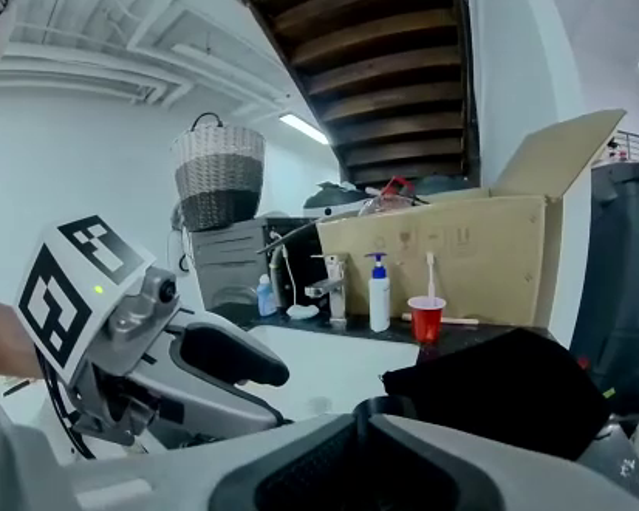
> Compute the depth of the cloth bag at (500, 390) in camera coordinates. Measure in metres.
0.23 meters
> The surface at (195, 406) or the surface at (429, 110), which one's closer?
the surface at (195, 406)
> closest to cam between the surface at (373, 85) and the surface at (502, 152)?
the surface at (502, 152)
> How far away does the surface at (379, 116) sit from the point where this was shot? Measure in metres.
1.87 meters
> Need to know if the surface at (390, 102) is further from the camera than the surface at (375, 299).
yes
